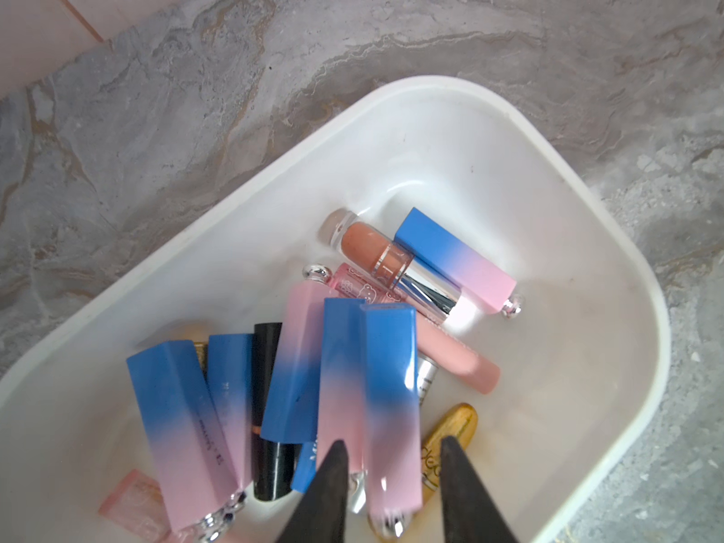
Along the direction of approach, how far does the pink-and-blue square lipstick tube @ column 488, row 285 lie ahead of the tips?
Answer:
0.083m from the fingertips.
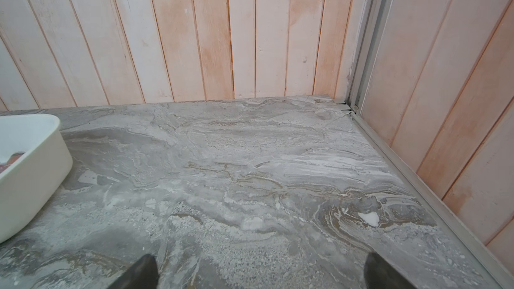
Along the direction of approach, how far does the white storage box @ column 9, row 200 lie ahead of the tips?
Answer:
0.099m from the fingertips.
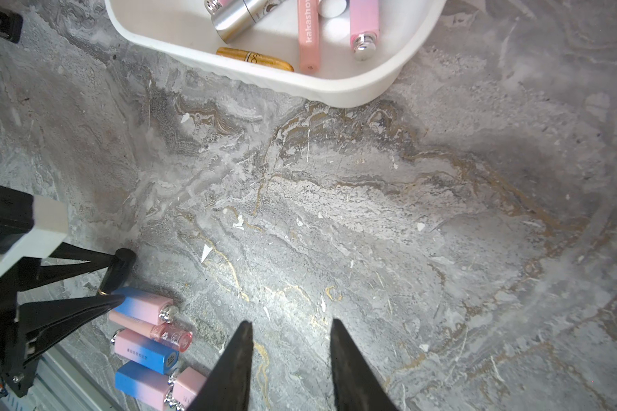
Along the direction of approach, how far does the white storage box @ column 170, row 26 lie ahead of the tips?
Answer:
0.203m from the fingertips.
